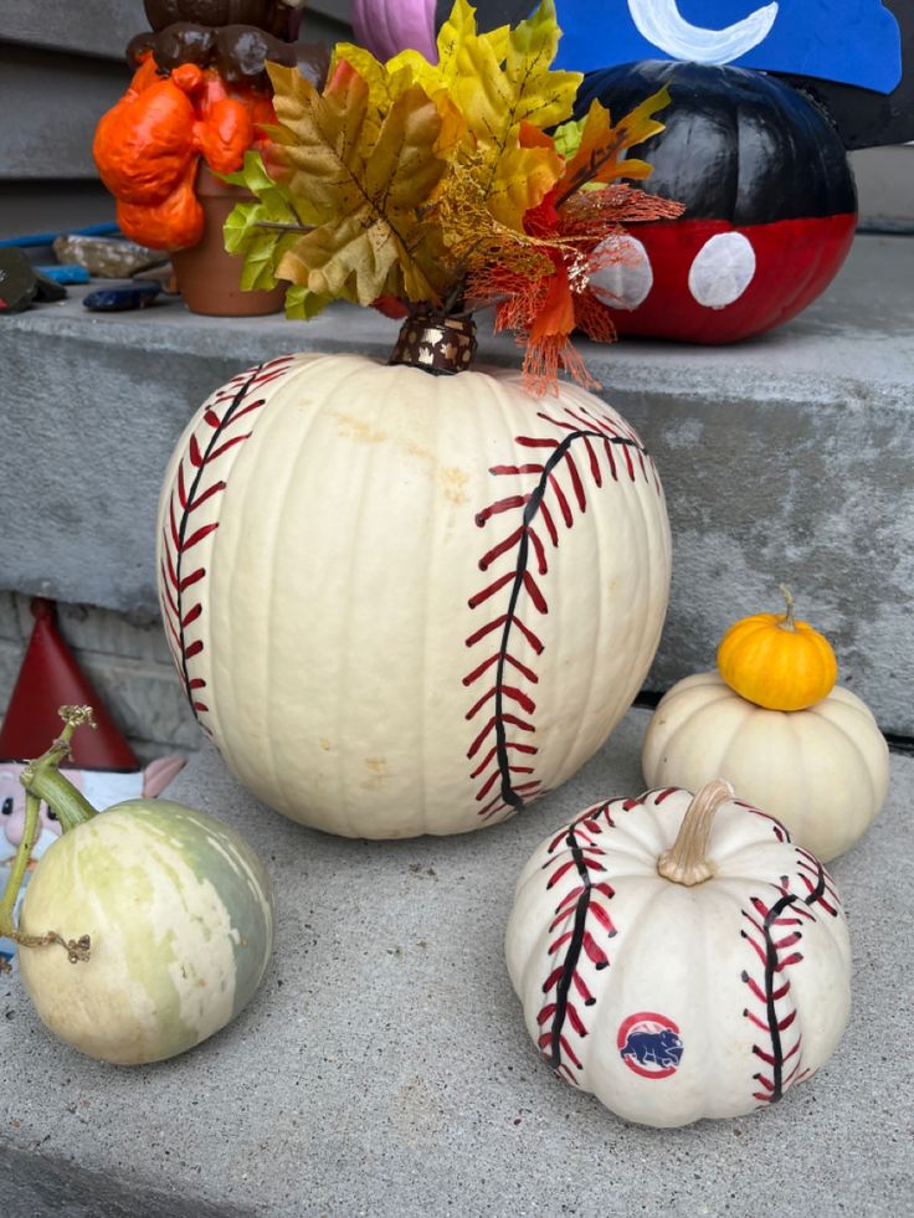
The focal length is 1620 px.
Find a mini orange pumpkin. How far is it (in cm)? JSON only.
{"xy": [778, 661], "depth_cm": 83.8}
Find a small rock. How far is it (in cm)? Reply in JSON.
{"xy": [107, 256], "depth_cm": 134.0}
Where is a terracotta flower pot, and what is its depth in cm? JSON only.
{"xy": [216, 263], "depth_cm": 110.2}
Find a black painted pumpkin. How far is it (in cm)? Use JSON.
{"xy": [730, 204], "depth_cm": 95.5}
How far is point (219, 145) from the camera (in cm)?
102.0
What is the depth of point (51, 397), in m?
1.090
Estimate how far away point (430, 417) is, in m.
0.778
